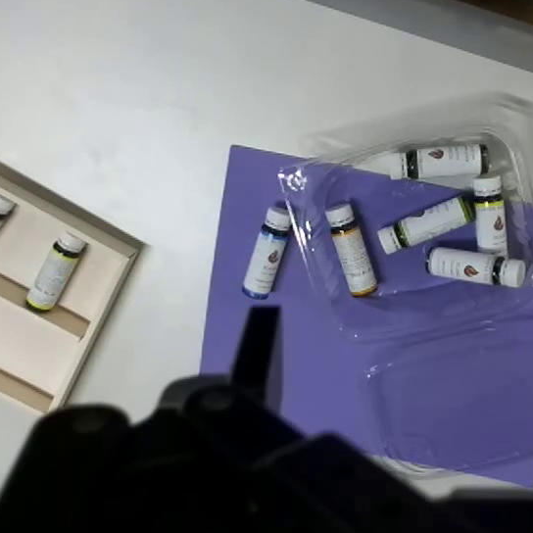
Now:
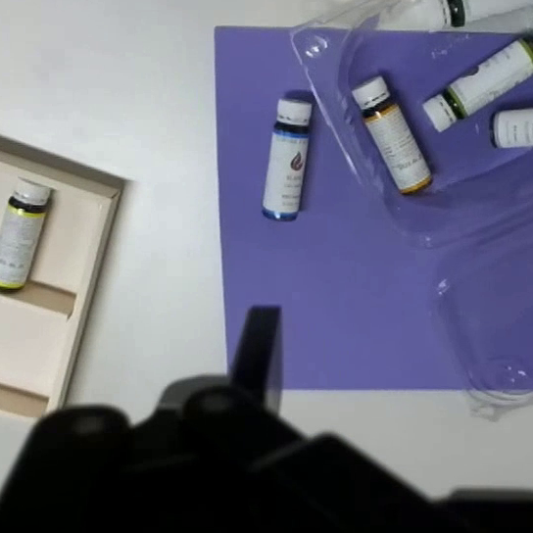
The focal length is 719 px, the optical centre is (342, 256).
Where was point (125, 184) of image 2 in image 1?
[143, 248]
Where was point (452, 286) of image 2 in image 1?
[380, 372]
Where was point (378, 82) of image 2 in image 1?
[346, 208]
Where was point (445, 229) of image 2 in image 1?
[382, 327]
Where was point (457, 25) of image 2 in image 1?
[412, 178]
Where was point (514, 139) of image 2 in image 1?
[442, 271]
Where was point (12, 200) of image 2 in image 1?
[55, 245]
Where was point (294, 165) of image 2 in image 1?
[271, 258]
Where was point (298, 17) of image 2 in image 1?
[295, 148]
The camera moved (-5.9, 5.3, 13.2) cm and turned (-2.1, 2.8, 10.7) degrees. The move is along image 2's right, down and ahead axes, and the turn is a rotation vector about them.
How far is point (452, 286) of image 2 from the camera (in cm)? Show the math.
In image 1: (380, 372)
Lens distortion: small
Corrected for the turn = (380, 372) rotated by (2.1, -2.8, -10.7) degrees = (363, 339)
Shift in x = 363 − 452 = -89 px
Pixels from centre = 363 − 342 = 21 px
Depth = (focal length × move right − pixels from centre × move ahead) / shift = (719 × (-5.9) − 21 × 13.2) / (-89) = (-4242.1 − 277.2) / (-89) = -4519.3 / (-89) = 50.8 cm
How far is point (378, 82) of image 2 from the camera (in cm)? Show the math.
In image 1: (346, 208)
Lens distortion: small
Corrected for the turn = (346, 208) rotated by (2.1, -2.8, -10.7) degrees = (300, 185)
Shift in y = 185 − 82 = 103 px
Pixels from centre = 185 − 256 = -71 px
Depth = (focal length × move down − pixels from centre × move ahead) / shift = (719 × 5.3 − (-71) × 13.2) / 103 = (3810.7 − (-937.2)) / 103 = 4747.9 / 103 = 46.1 cm
